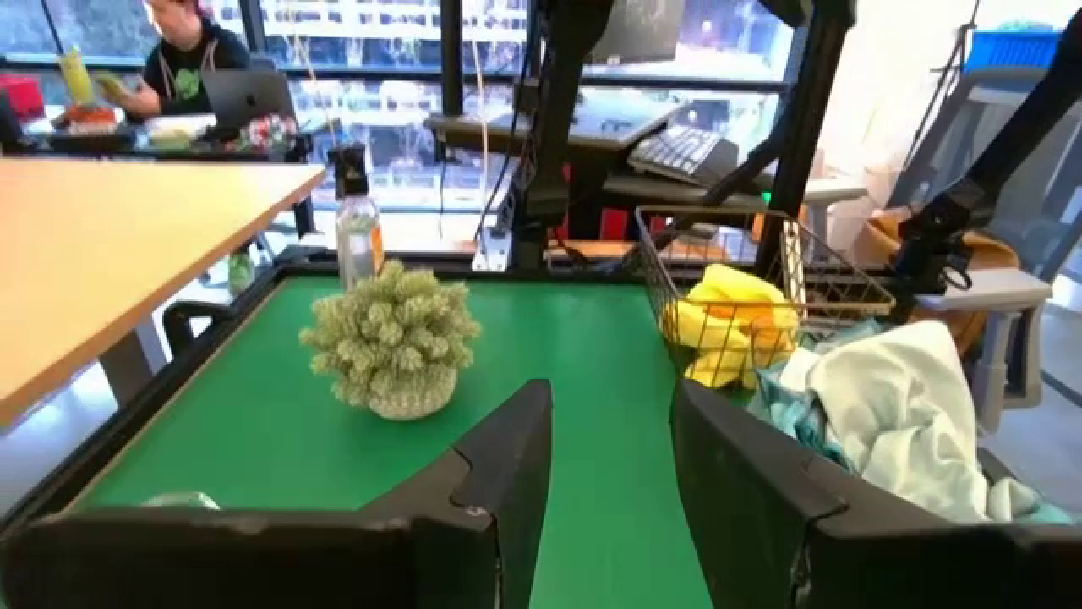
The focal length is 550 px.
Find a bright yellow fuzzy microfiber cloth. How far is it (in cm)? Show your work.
Position in the image: (734, 320)
Edge pixels: (688, 367), (773, 286)
Size in the image = sqrt((773 - 688)**2 + (367 - 286)**2) = 117 px
Physical size ~ 12.7 cm
Depth = focal length * physical size / size in the image = 550 * 12.7 / 117 = 59.7 cm
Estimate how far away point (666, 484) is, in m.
0.48
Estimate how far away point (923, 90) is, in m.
2.88
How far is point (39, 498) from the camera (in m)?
0.42
